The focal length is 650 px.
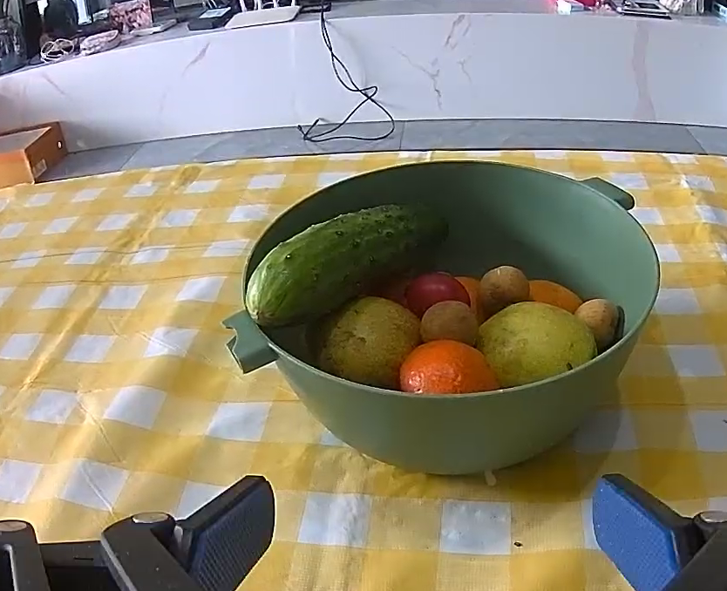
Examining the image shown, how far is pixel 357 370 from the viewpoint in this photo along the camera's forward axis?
284 mm

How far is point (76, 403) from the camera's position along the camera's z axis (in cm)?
36.3

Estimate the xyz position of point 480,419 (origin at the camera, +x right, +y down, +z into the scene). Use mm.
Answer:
(43, 46, 236)

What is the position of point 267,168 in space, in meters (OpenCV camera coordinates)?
(-0.091, -0.118, 0.598)

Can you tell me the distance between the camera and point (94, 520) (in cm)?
28.7

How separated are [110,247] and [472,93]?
4.497 ft

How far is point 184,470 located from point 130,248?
0.251 metres

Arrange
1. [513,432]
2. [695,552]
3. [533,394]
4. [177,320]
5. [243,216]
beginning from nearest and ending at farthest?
[695,552], [533,394], [513,432], [177,320], [243,216]

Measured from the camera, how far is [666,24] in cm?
149.2

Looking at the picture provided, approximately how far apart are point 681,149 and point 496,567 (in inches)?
61.18

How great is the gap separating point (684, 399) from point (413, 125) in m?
1.499

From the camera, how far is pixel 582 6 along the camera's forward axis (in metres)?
1.549

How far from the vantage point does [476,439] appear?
0.250m

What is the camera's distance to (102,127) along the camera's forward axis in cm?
186.1

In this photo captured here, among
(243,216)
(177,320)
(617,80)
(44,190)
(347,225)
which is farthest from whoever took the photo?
(617,80)

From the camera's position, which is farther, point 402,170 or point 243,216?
point 243,216

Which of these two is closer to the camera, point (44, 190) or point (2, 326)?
point (2, 326)

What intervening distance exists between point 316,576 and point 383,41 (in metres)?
1.592

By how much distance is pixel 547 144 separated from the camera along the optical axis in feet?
5.169

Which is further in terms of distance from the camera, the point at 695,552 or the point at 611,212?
the point at 611,212

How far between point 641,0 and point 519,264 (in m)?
1.632

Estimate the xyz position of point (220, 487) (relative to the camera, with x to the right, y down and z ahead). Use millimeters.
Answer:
(-71, 92, 303)

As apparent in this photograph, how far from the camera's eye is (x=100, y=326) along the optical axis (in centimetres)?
42.6
